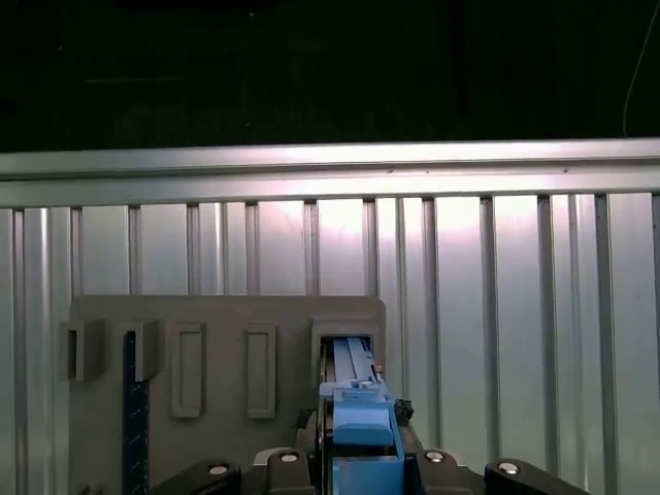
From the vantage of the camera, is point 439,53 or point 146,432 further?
point 439,53

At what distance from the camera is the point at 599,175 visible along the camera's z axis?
0.912 ft

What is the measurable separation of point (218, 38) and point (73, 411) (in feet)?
3.406

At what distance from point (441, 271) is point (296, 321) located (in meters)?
0.103

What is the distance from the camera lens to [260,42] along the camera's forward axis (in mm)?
1055

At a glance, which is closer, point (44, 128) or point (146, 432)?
point (146, 432)

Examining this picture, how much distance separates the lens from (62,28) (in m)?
1.047

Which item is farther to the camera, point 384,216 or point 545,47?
point 545,47

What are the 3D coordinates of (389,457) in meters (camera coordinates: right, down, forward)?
(0.018, 0.060, 0.118)

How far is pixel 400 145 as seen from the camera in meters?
0.276

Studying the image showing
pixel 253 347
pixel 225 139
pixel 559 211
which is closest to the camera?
pixel 253 347

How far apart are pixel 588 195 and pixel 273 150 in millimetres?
217

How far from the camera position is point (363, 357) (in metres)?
0.196

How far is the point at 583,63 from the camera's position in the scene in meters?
1.074

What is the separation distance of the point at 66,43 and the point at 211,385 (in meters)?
1.173

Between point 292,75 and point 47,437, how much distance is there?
0.980 metres

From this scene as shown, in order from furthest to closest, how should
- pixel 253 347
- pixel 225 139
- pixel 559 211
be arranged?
1. pixel 225 139
2. pixel 559 211
3. pixel 253 347

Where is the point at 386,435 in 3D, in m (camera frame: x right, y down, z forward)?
(0.017, 0.054, 0.121)

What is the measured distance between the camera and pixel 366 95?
3.443 ft

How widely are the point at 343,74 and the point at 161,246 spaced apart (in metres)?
0.916

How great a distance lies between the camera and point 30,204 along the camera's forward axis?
0.893 ft

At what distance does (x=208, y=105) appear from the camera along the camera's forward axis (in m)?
1.045

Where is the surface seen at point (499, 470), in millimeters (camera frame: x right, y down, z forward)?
(45, 58, 107)
